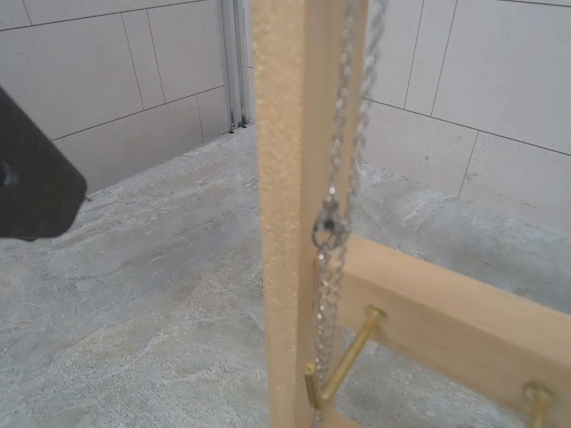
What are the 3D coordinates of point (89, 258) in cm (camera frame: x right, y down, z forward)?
(-20.3, 4.5, 40.1)

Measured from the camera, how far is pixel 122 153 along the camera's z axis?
1.976ft

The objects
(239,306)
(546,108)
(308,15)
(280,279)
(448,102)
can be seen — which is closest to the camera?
(308,15)

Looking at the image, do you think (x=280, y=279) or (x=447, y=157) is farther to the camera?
(x=447, y=157)

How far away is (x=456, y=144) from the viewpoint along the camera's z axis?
47.8cm

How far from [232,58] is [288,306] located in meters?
0.624

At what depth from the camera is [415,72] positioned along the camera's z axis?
481 millimetres

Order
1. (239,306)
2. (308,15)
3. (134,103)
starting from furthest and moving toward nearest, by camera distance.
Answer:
(134,103) → (239,306) → (308,15)

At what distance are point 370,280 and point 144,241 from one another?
36.7cm

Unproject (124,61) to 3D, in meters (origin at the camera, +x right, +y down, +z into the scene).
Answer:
(-0.227, -0.198, 0.562)

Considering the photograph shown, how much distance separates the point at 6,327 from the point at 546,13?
1.838ft

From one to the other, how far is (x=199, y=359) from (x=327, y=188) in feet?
0.808

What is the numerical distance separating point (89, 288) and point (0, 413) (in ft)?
0.393

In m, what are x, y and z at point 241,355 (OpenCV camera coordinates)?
(-0.035, 0.106, 0.301)

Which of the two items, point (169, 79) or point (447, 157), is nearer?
point (447, 157)

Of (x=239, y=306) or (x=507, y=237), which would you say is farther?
(x=507, y=237)

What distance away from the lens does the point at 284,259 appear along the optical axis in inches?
3.96

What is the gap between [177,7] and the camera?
59.1cm

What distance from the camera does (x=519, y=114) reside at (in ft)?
1.378

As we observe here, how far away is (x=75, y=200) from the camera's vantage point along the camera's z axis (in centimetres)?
9.4

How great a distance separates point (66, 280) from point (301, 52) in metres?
0.383

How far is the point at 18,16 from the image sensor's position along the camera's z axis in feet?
1.517

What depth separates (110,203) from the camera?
1.592ft
